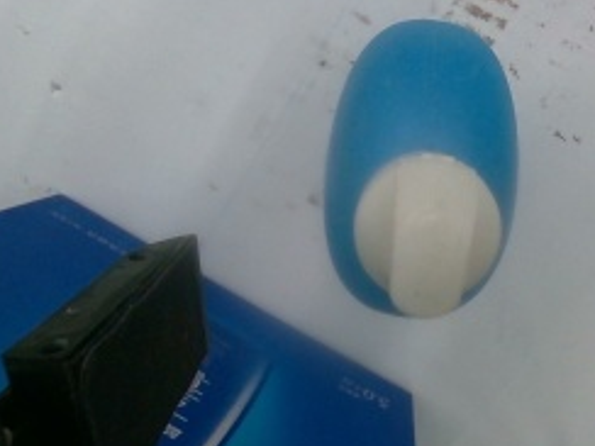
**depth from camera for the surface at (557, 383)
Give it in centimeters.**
Maybe 32.3 cm.

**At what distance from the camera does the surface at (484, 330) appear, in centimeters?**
It's roughly 32.1 cm from the lens.

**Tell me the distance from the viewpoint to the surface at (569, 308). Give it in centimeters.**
Its depth is about 30.9 cm.

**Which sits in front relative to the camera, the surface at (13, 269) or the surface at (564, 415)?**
The surface at (13, 269), by the look of it.

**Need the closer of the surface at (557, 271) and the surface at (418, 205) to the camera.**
the surface at (418, 205)

